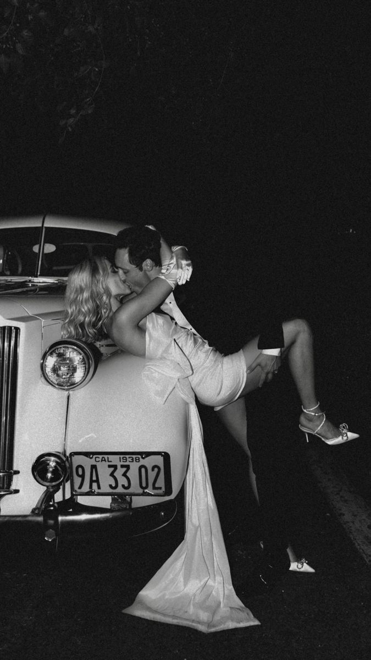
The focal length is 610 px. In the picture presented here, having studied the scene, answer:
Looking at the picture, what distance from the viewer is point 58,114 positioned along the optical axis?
6727mm

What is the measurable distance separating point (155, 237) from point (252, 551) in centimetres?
184

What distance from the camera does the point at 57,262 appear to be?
416 cm

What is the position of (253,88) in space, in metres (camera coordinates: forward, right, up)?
(8.09, 0.90, 3.18)

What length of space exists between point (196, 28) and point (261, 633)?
664 cm

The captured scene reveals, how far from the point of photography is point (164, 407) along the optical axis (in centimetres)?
288

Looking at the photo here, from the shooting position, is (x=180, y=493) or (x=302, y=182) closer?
(x=180, y=493)

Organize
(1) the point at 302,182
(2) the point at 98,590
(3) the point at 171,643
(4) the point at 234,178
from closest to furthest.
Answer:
(3) the point at 171,643, (2) the point at 98,590, (1) the point at 302,182, (4) the point at 234,178

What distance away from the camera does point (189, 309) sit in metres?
4.38

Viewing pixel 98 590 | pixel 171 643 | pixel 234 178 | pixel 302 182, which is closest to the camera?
pixel 171 643

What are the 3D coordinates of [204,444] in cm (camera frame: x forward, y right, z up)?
(304, 9, -56)

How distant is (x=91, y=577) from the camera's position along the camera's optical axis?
126 inches

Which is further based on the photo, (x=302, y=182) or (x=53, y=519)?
(x=302, y=182)

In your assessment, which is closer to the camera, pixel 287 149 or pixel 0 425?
pixel 0 425

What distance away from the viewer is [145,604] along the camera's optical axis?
9.25ft

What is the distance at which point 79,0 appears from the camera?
16.3ft

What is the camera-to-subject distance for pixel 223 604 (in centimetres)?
276

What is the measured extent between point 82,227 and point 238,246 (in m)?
1.38

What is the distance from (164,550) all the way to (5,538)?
91 centimetres

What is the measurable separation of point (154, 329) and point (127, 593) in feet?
4.29

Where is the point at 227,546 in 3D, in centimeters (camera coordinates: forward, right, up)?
(349, 24, -123)

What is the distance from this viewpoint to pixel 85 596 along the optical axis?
9.84 feet

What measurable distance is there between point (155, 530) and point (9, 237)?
244 centimetres
